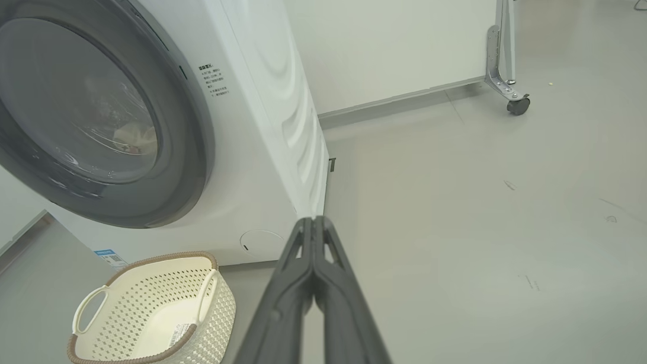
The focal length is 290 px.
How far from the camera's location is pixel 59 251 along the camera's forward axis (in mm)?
1103

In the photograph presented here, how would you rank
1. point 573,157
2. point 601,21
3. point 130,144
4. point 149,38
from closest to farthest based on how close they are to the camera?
point 149,38 → point 130,144 → point 573,157 → point 601,21

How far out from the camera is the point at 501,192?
28.19 inches

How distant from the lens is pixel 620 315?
451 mm

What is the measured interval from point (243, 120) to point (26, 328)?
3.245 feet

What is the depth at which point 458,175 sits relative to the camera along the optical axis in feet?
2.653

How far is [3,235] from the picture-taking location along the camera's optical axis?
44.27 inches

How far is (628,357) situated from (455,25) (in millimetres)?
949

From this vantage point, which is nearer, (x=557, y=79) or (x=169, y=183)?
(x=169, y=183)

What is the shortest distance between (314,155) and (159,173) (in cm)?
38.4

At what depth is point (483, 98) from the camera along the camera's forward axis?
42.85 inches

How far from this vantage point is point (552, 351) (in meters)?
0.441

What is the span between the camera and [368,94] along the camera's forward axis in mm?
1117

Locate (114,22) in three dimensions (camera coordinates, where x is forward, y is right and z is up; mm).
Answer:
(357, -263, 200)

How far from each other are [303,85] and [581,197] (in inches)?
27.37

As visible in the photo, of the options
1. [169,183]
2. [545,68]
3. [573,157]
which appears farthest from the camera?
[545,68]

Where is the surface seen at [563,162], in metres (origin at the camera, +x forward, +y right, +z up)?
(0.739, 0.597, 0.048)

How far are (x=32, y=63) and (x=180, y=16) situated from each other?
1.036ft

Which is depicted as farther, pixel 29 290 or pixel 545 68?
pixel 545 68

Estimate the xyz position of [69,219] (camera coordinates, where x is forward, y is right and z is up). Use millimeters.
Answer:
(661, -600, -89)

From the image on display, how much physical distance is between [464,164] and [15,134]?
1028mm

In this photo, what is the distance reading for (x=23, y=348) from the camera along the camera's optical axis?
741 mm

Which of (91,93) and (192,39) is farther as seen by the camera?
(91,93)
